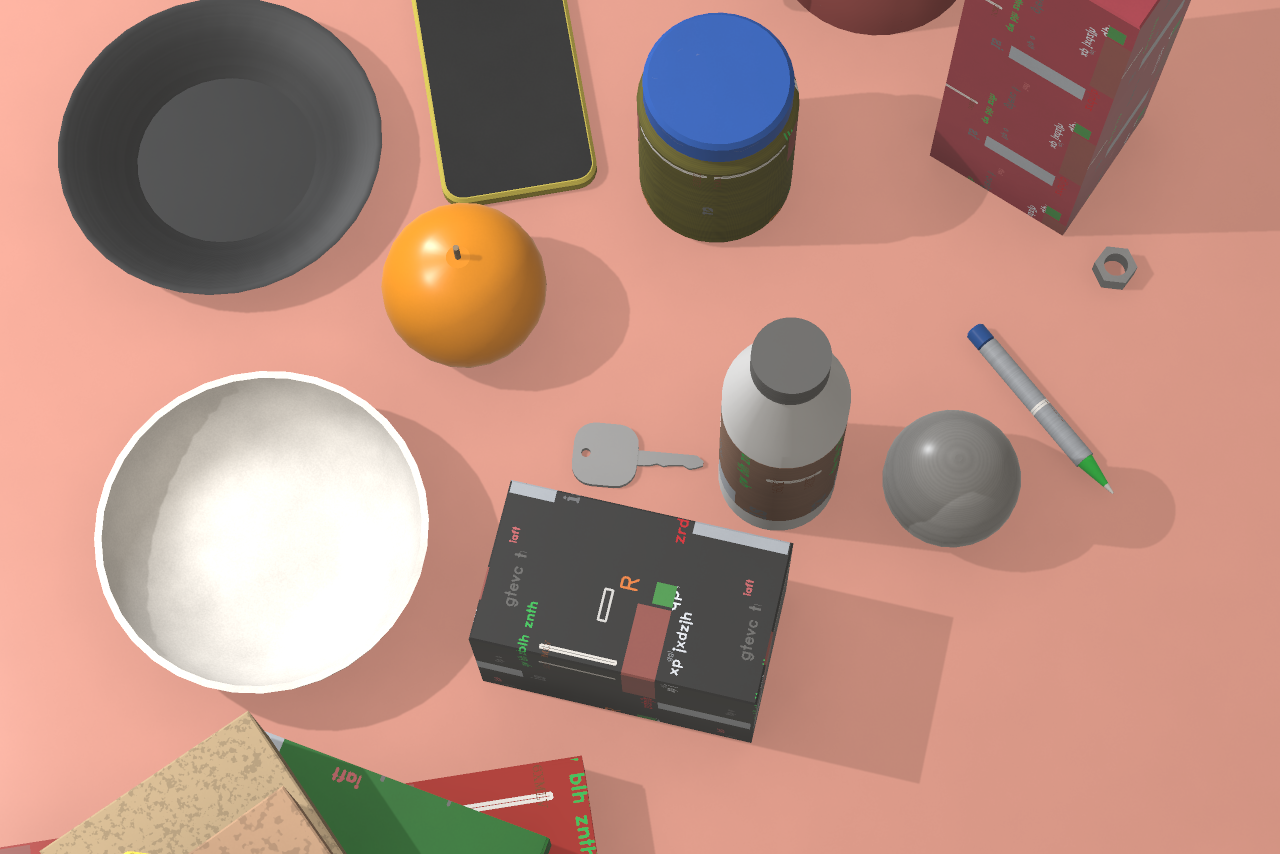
Need depth of the key at pixel (617, 456) from the camera. No need to be exact.
Answer: around 1.07 m
From the camera, how far is the ball at pixel (951, 478)? No need to be exact.
Answer: around 1.01 m
Range to point (1000, 526)? No need to be exact.
Answer: around 1.03 m
Guess how far point (814, 316) is from the lens. No need to be exact.
Answer: around 1.09 m
